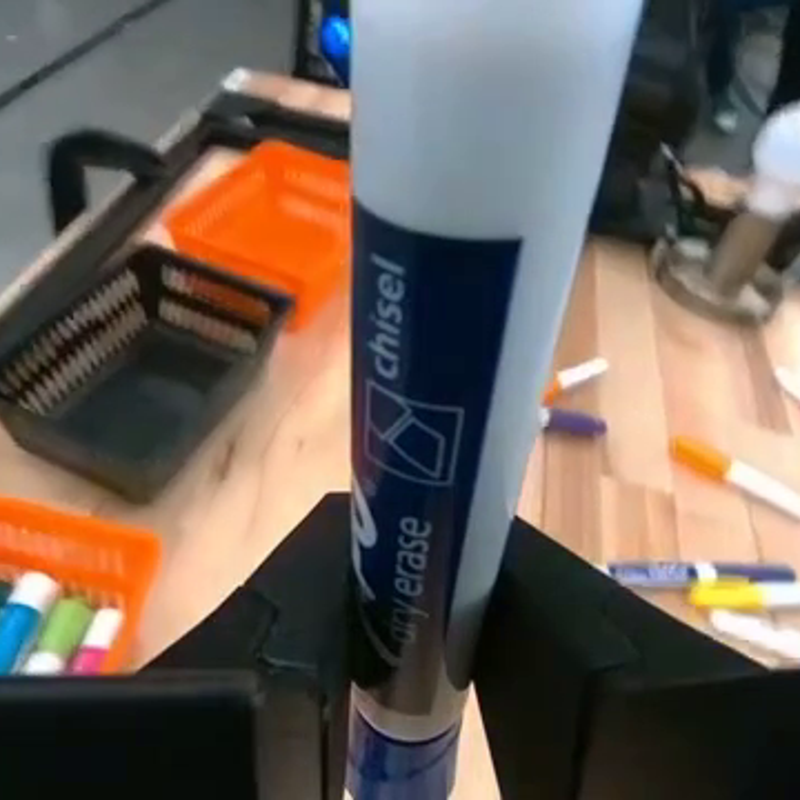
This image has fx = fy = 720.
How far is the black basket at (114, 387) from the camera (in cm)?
42.4
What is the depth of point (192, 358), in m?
0.46
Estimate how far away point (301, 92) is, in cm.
76.2
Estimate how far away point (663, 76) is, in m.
0.55
